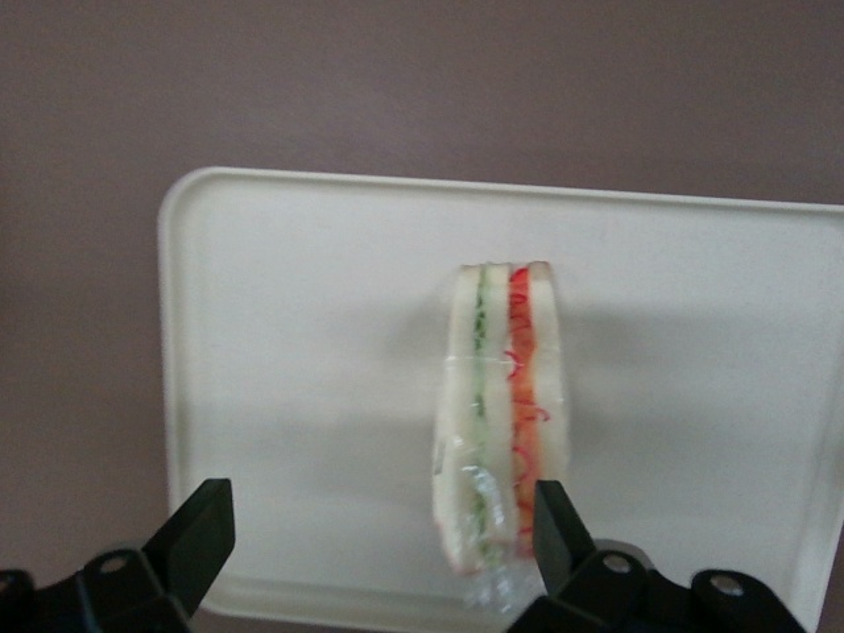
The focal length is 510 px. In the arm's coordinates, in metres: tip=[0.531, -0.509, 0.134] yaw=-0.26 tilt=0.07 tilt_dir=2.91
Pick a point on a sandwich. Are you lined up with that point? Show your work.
Sandwich: at (500, 408)
Spot straight below the gripper: (418, 377)
Error right in the image: about 0.040 m
Error up in the image: about 0.008 m (measured in the arm's xy plane; from this camera angle, the point appears below the landing spot)
Image right, in the arm's axes = (cos(yaw), sin(yaw)) = (cos(-0.26), sin(-0.26)) = (0.966, -0.257)
Image up, in the arm's axes = (-sin(yaw), cos(yaw)) = (0.257, 0.966)
Move = error right * image right + error up * image up = 0.040 * (0.966, -0.257) + 0.008 * (0.257, 0.966) = (0.041, -0.003) m
Target = tip + move = (0.531, -0.509) + (0.041, -0.003) = (0.572, -0.512) m
Distance to move = sqrt(0.041^2 + (-0.003)^2) = 0.041 m
Lined up (within 0.02 m)? 0.041 >= 0.02, so no
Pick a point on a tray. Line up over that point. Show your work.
Tray: at (292, 343)
Spot straight below the gripper: (418, 377)
Error right in the image: about -0.071 m
Error up in the image: about 0.019 m
Image right, in the arm's axes = (cos(yaw), sin(yaw)) = (cos(-0.26), sin(-0.26)) = (0.966, -0.257)
Image up, in the arm's axes = (-sin(yaw), cos(yaw)) = (0.257, 0.966)
Move = error right * image right + error up * image up = -0.071 * (0.966, -0.257) + 0.019 * (0.257, 0.966) = (-0.064, 0.037) m
Target = tip + move = (0.531, -0.509) + (-0.064, 0.037) = (0.467, -0.472) m
Distance to move = sqrt((-0.064)^2 + 0.037^2) = 0.074 m
Already lined up (within 0.02 m)? 0.074 >= 0.02, so no
